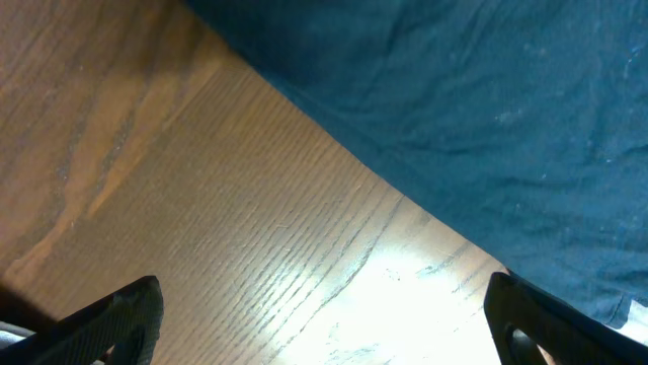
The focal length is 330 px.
the dark blue garment at pixel column 480, row 95 position wrt fingertips = 10.1 centimetres to the right, 3.4 centimetres up, 14.3 centimetres forward.
